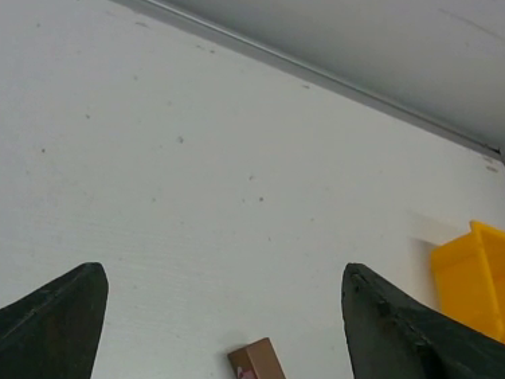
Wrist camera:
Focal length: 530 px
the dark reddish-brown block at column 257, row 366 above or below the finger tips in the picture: below
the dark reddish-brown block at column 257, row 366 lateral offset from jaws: 19 millimetres to the right
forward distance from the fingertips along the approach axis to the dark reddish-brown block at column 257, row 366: 95 millimetres
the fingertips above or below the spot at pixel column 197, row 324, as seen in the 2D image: above
